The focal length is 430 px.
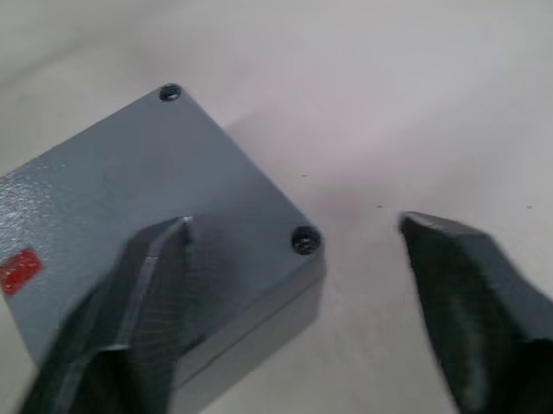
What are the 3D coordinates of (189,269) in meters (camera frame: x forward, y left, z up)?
(0.101, 0.021, -0.015)

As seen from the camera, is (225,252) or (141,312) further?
(225,252)

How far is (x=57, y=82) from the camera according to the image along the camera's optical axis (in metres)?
0.21

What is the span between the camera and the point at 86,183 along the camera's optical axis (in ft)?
0.38

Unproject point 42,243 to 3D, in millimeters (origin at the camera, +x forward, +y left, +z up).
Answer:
(107, 60, -9)

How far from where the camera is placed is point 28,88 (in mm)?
212

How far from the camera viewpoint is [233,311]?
0.308 feet

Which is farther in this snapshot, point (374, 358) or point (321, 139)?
point (321, 139)

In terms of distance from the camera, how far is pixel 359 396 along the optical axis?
12.3cm

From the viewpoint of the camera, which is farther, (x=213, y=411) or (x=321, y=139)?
(x=321, y=139)

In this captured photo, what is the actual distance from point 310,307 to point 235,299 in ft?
0.12

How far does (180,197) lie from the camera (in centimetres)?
11.1

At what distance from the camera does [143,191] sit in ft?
0.37

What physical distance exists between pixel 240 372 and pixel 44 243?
0.07m

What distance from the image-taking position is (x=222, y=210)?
108 millimetres

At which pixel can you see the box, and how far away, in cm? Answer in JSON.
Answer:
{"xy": [233, 332], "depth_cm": 10.0}

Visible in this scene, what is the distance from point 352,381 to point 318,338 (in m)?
0.02

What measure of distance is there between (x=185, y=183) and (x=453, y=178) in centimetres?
10.1
